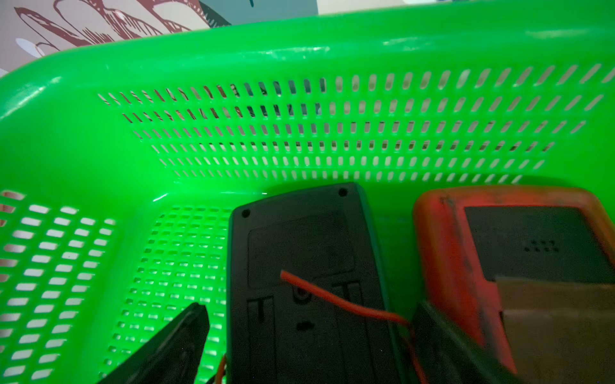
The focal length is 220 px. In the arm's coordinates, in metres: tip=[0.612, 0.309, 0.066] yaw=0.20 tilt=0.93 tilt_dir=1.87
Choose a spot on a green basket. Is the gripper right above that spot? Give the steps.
Green basket: at (299, 39)
Spot straight below the gripper: (310, 313)
Offset right in the image ≈ 0.003 m
Offset up in the image ≈ 0.093 m
Image right, in the arm's axes = (cos(yaw), sin(yaw)) = (cos(0.20), sin(0.20)) = (0.980, 0.199)
Image up, in the arm's axes = (-sin(yaw), cos(yaw)) = (-0.199, 0.980)
Move = offset right × image right + offset up × image up = 0.003 × (0.980, 0.199) + 0.093 × (-0.199, 0.980) = (-0.016, 0.092) m
New position = tip + move = (0.612, 0.309) + (-0.016, 0.092) = (0.596, 0.401) m
Length of the move = √((-0.016)² + 0.092²) = 0.093 m
Lined up (within 0.02 m)? 0.093 ≥ 0.02, so no
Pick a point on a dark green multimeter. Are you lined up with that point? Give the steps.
Dark green multimeter: at (306, 259)
Spot straight below the gripper: (310, 313)
Offset right in the image ≈ -0.002 m
Offset up in the image ≈ 0.023 m
Image right, in the arm's axes = (cos(yaw), sin(yaw)) = (cos(0.20), sin(0.20)) = (0.980, 0.199)
Image up, in the arm's axes = (-sin(yaw), cos(yaw)) = (-0.199, 0.980)
Move = offset right × image right + offset up × image up = -0.002 × (0.980, 0.199) + 0.023 × (-0.199, 0.980) = (-0.007, 0.022) m
New position = tip + move = (0.612, 0.309) + (-0.007, 0.022) = (0.605, 0.331) m
Length of the move = √((-0.007)² + 0.022²) = 0.023 m
Lined up (within 0.02 m)? 0.023 ≥ 0.02, so no
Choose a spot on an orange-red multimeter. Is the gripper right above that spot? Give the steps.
Orange-red multimeter: at (442, 249)
Spot straight below the gripper: (310, 313)
Offset right in the image ≈ 0.062 m
Offset up in the image ≈ 0.026 m
Image right, in the arm's axes = (cos(yaw), sin(yaw)) = (cos(0.20), sin(0.20)) = (0.980, 0.199)
Image up, in the arm's axes = (-sin(yaw), cos(yaw)) = (-0.199, 0.980)
Move = offset right × image right + offset up × image up = 0.062 × (0.980, 0.199) + 0.026 × (-0.199, 0.980) = (0.056, 0.038) m
New position = tip + move = (0.612, 0.309) + (0.056, 0.038) = (0.668, 0.347) m
Length of the move = √(0.056² + 0.038²) = 0.068 m
Lined up (within 0.02 m)? 0.068 ≥ 0.02, so no
